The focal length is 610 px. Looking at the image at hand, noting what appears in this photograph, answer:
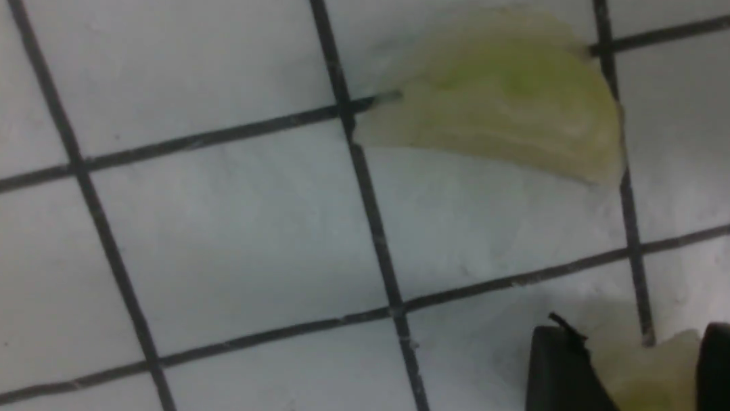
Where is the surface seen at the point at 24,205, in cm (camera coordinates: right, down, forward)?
(-6.2, 0.0, 11.6)

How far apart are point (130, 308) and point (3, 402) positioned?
0.106 ft

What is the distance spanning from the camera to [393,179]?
0.379 feet

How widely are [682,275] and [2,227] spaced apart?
0.13m

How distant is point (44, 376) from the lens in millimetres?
123

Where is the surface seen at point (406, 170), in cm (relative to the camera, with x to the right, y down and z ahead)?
(0.8, -0.7, 11.5)

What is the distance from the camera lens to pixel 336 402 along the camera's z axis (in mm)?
127

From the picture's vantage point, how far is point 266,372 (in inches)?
4.92

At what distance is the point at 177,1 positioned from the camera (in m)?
0.11

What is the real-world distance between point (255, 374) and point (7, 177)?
0.192 feet

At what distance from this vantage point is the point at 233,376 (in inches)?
4.91

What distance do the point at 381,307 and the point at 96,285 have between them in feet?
0.18

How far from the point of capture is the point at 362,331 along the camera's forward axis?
124 mm

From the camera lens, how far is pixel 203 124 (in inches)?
4.48

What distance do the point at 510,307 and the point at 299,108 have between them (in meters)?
0.06

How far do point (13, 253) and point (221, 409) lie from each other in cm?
4.9

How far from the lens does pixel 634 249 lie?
0.12 meters

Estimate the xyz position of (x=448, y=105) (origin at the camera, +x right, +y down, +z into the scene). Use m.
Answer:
(0.014, -0.017, 0.105)
